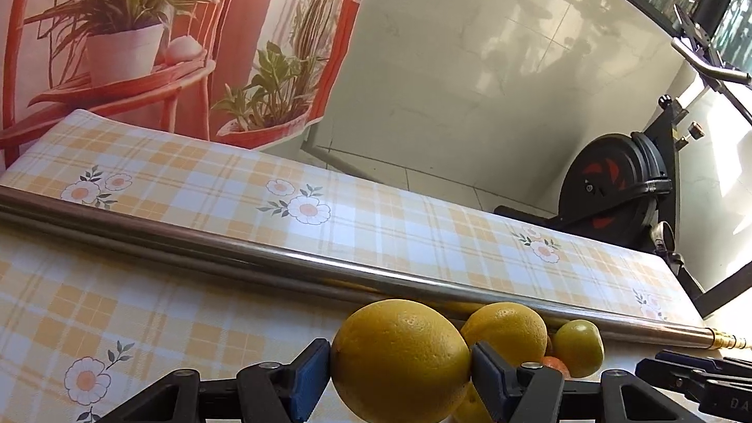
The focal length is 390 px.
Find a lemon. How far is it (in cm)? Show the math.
Location: (399, 360)
Edge pixels: (331, 358), (469, 370)
Apparent span = sqrt((469 - 331)^2 + (370 - 358)^2) = 139 px
Real span: about 4.8 cm
Distance = focal length * real span / apparent span = 390 * 4.8 / 139 = 13.5 cm
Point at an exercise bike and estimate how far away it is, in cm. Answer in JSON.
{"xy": [619, 193], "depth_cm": 109.2}
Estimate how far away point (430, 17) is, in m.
1.071
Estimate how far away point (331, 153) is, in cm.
130.9
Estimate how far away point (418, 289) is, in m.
0.273
